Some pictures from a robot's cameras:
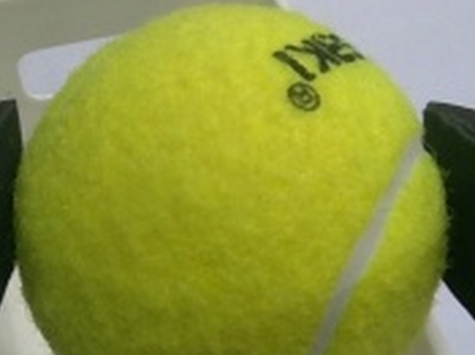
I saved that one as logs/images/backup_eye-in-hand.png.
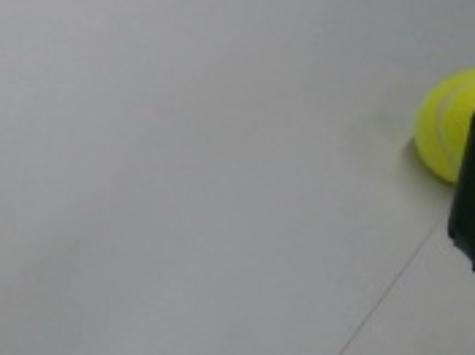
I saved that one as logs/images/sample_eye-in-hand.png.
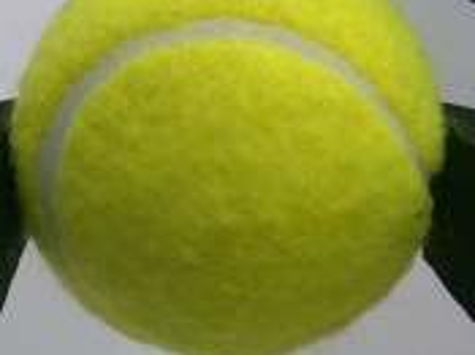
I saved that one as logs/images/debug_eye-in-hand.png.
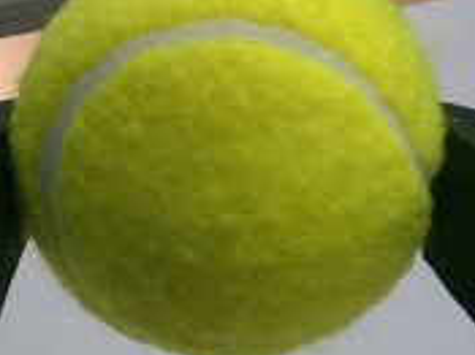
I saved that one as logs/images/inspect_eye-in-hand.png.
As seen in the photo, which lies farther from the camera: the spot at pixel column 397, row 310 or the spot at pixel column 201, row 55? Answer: the spot at pixel column 397, row 310
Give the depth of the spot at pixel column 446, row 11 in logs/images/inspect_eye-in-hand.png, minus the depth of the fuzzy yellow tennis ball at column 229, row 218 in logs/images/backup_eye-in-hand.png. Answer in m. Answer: 0.547m
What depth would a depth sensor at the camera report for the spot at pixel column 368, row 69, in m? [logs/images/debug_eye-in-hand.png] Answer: 0.081m
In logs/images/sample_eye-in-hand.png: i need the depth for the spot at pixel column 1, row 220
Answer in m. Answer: 0.259m
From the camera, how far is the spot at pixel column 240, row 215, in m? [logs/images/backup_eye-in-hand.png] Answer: 0.075m
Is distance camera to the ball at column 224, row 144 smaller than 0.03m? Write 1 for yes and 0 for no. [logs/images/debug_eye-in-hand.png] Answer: 0
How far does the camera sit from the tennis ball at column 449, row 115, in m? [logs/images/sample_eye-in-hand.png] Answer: 0.326m
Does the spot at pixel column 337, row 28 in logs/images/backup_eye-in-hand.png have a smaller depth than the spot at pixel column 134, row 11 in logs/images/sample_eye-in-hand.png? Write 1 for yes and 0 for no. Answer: 1
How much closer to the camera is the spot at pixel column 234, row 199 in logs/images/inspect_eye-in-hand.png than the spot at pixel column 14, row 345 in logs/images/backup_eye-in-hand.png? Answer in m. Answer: 0.113m
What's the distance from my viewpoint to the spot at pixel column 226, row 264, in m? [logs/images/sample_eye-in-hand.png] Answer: 0.278m
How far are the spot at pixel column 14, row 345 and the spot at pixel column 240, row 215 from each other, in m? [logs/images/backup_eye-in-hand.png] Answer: 0.146m
